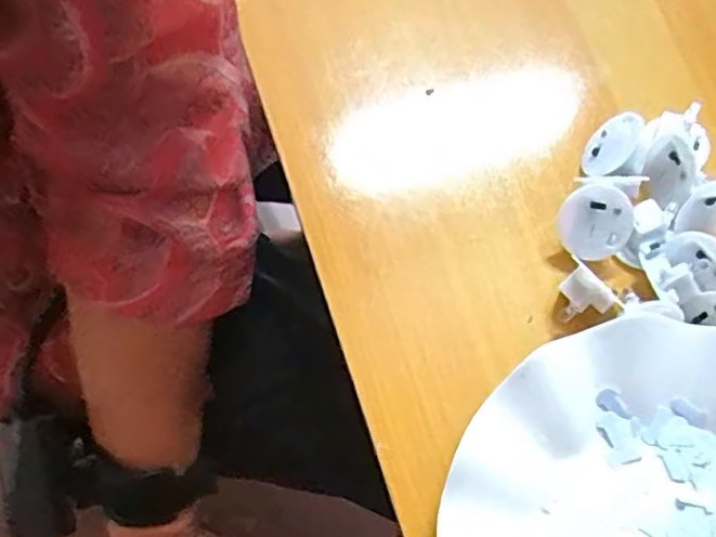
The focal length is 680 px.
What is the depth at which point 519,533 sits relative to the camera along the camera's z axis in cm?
25.0

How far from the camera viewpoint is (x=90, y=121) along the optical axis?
28.6 cm

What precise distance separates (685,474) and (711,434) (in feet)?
0.07

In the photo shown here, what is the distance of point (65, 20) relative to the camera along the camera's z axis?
0.26 m

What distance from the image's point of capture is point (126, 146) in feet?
0.97

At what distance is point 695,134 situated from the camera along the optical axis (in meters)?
0.33

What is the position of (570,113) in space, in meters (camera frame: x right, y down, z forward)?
(0.106, -0.075, 0.347)

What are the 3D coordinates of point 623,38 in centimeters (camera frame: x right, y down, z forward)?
(14.2, -12.0, 37.5)

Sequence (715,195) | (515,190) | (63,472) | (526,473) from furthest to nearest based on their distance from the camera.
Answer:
(63,472)
(515,190)
(715,195)
(526,473)

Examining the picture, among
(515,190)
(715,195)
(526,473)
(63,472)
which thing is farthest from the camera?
(63,472)

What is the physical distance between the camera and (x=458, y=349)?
0.30 meters

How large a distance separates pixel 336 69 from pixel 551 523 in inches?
9.44

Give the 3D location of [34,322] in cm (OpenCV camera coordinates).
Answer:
(-16.4, 3.0, 36.4)

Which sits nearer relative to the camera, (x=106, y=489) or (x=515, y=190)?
(x=515, y=190)

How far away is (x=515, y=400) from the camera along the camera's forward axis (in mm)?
263

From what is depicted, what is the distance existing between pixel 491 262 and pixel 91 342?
0.20 metres

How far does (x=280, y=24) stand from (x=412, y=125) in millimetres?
83

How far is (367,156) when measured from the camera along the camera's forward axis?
343 mm

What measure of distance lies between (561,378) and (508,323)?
0.134 feet

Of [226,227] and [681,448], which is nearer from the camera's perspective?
[681,448]

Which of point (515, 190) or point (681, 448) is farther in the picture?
point (515, 190)

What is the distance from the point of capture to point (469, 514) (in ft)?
0.81

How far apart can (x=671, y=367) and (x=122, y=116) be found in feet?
0.80
